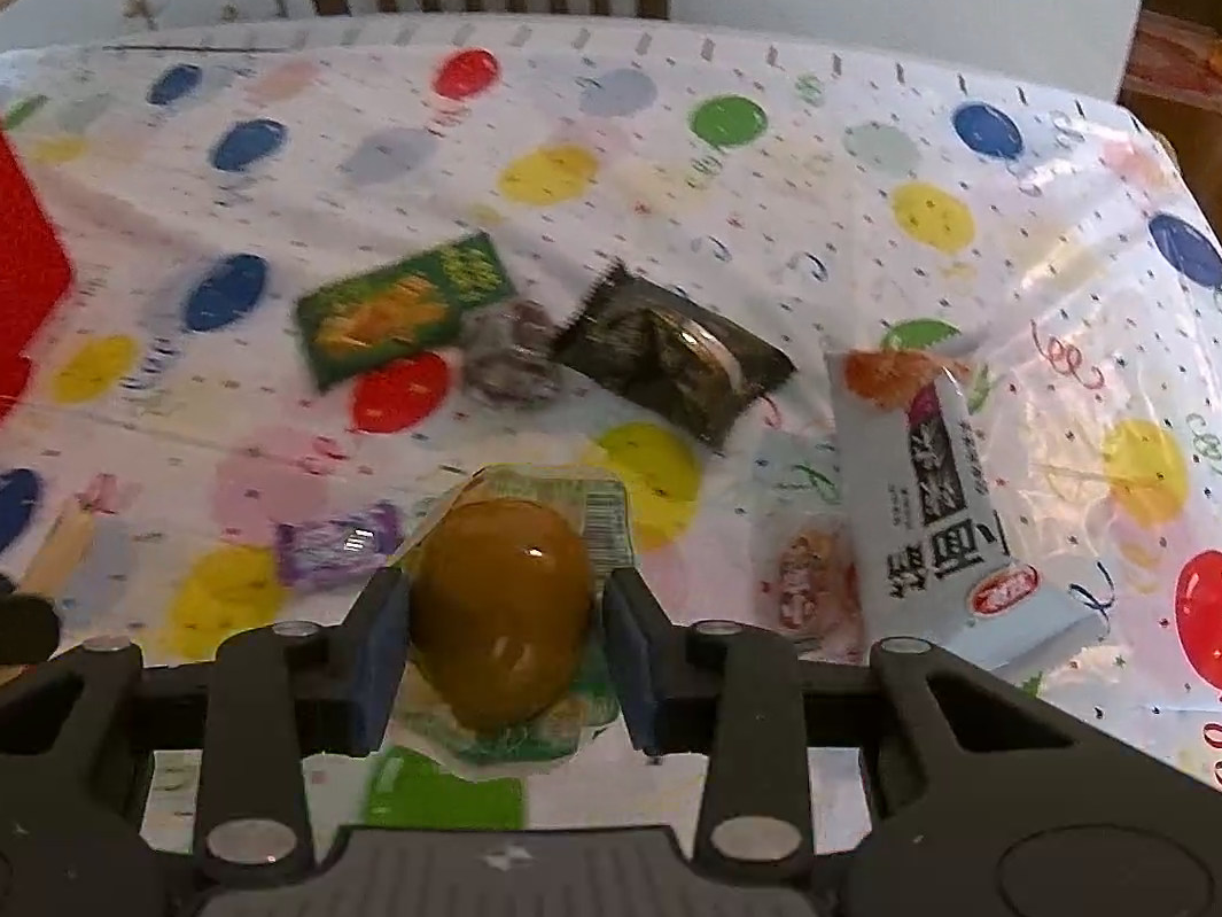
Tell me: right or left, which way does the silver chip bag seen at <938, 568> have to move to be centred across the width of the photo?
left

Is the brown Oreo packet wider than 0.9 inches across? Answer yes or no.
yes

If someone slid the silver chip bag seen at <938, 568> over to the brown Oreo packet, would it travel up or down in the frame?
up

